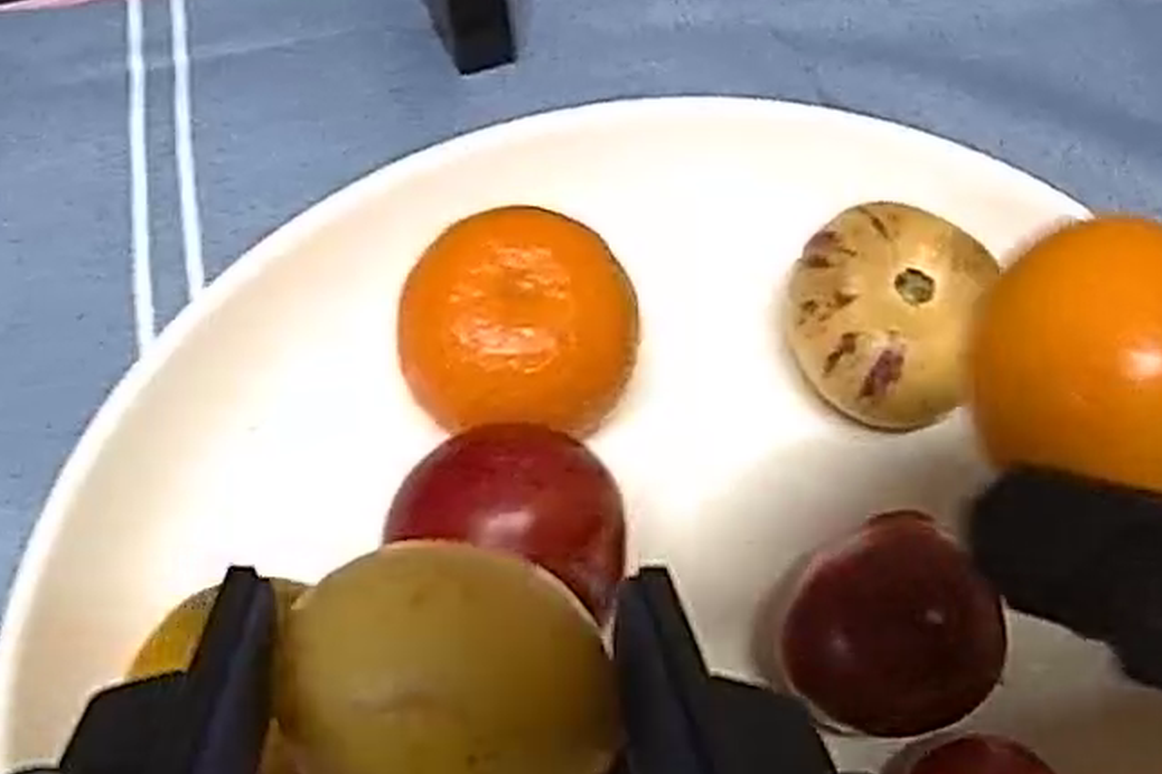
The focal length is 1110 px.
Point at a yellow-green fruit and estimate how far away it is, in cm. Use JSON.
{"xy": [436, 727], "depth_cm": 9.7}
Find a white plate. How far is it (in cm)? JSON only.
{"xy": [149, 465], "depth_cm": 20.0}
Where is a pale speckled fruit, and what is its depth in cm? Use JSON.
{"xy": [871, 310], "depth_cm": 19.8}
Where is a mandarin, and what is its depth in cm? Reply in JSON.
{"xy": [515, 322], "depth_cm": 19.5}
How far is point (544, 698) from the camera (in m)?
0.100
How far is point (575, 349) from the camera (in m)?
0.196
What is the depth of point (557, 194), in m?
0.231
